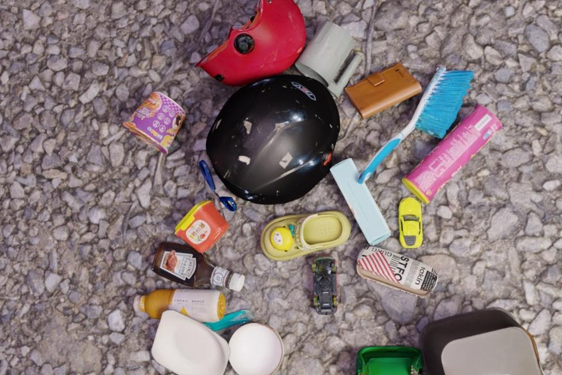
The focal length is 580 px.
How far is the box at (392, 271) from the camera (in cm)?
117.0
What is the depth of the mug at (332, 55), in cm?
119.7
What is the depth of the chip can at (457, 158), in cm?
115.5
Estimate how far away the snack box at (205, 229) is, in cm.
122.0
